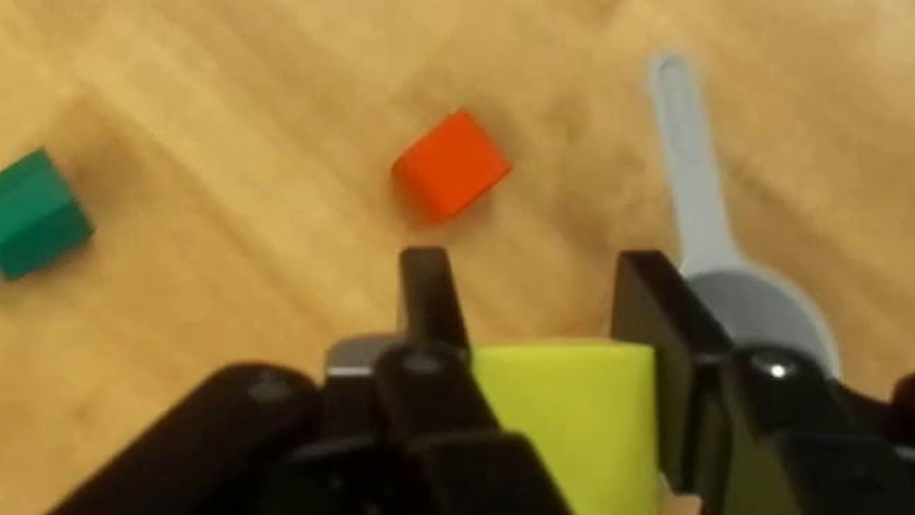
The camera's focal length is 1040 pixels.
Query: Flicking between left and right images of a stereo camera here, which would appear to jump less: the green block @ 20,212 or the yellow block @ 569,389?
Result: the green block
Query: Is it true that the yellow block @ 569,389 is closer to the camera than the green block @ 20,212?
Result: yes
Query: To move the view from the green block @ 20,212 over to the yellow block @ 569,389, should the camera pan right or left?
Result: right
Query: Suppose an object were set at the exact midpoint of the green block @ 20,212 and the red-orange cube @ 448,166. Would it show up right of the green block @ 20,212 in the image?
Result: yes
